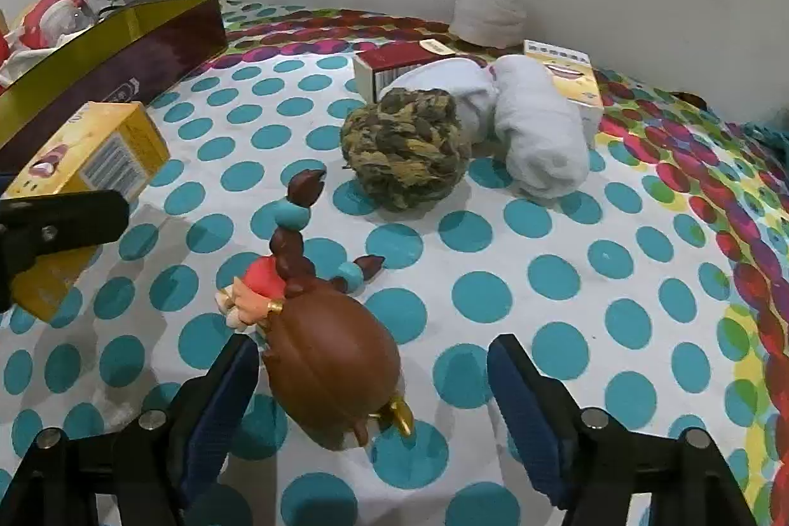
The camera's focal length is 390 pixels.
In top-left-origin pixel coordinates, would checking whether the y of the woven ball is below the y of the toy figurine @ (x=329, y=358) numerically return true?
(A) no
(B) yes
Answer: B
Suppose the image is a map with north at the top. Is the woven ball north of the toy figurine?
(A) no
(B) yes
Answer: B
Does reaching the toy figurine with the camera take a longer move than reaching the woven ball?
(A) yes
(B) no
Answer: B
